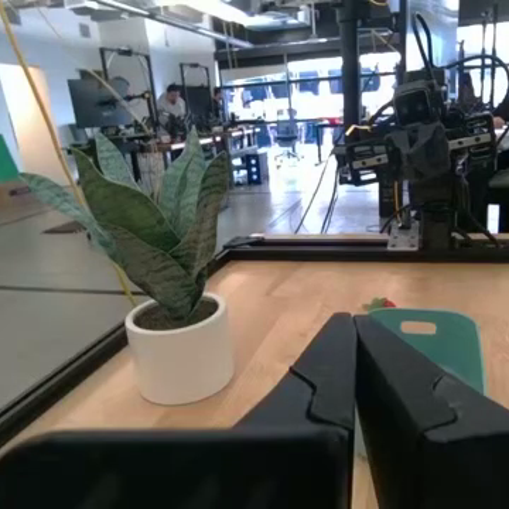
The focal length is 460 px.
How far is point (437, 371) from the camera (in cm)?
7.6
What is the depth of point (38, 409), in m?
0.416
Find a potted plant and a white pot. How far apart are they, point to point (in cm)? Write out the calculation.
Potted plant: pixel (151, 226), depth ≈ 36.4 cm
White pot: pixel (184, 355), depth ≈ 39.9 cm
Offset across the image ≈ 11.1 cm
Depth offset = 39.9 − 36.4 = 3.5 cm
Total distance = √(offset across the image² + depth offset²) = √(11.1² + 3.5²) = 11.6 cm
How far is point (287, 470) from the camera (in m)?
0.036
